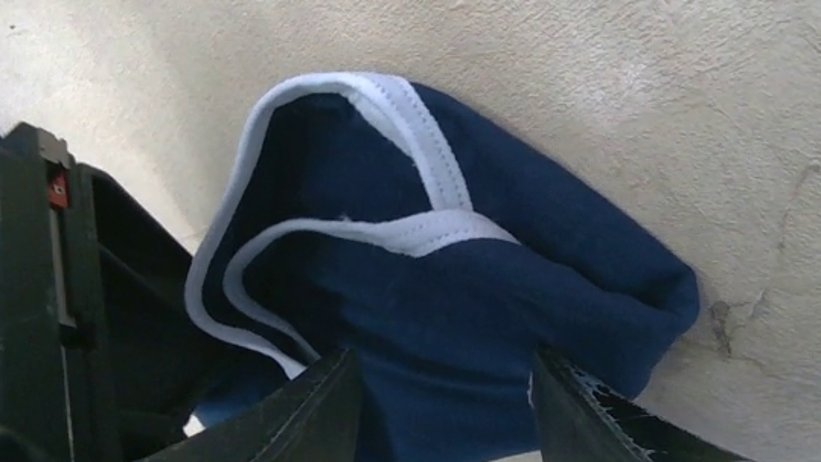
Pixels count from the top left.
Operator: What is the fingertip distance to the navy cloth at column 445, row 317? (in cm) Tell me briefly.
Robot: approx 1.1 cm
